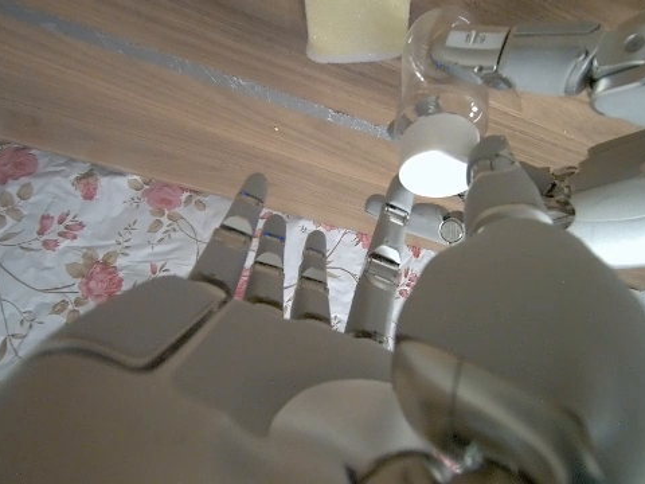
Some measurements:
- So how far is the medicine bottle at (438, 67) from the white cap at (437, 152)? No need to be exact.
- 0.05 meters.
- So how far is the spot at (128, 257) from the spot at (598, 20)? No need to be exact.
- 0.61 meters.
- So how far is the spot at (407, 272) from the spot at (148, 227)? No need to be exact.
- 0.48 meters.
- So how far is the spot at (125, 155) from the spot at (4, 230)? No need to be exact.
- 0.20 meters.
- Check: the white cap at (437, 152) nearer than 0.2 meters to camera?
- Yes.
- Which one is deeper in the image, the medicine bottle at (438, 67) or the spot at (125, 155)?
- The spot at (125, 155).
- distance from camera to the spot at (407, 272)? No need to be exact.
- 0.60 meters.
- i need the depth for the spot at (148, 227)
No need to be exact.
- 0.52 meters.
